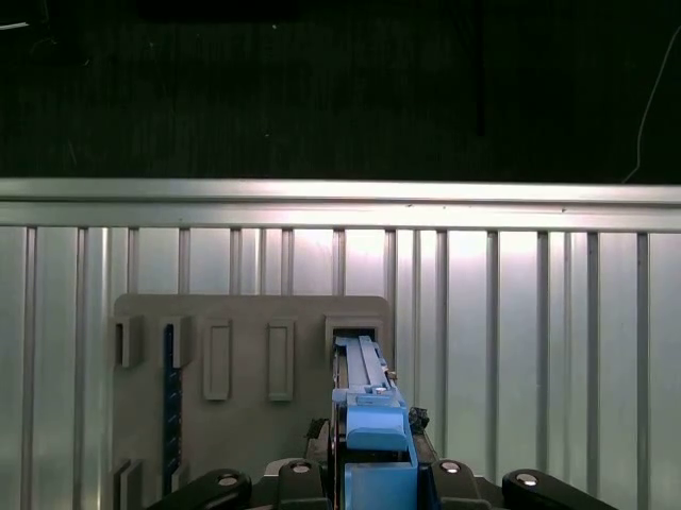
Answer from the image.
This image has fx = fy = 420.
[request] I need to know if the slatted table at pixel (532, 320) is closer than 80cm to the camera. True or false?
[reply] True.
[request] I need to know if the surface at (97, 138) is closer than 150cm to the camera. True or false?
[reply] True.
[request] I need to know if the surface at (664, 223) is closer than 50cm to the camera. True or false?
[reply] True.
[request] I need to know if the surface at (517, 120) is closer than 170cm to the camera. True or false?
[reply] True.
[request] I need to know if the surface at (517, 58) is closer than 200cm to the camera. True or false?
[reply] True.
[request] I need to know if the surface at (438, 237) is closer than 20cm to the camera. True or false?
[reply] False.
